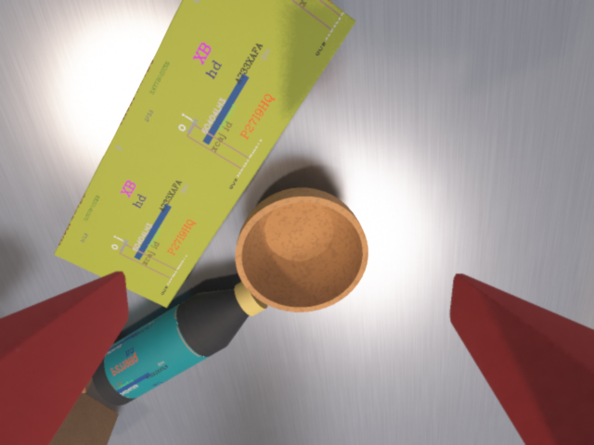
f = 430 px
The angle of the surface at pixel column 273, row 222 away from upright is 90 degrees.
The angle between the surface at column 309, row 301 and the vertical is 3 degrees.
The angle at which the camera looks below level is 64 degrees.
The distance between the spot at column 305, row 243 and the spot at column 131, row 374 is 18.4 cm.
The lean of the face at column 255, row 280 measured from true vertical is 6 degrees.
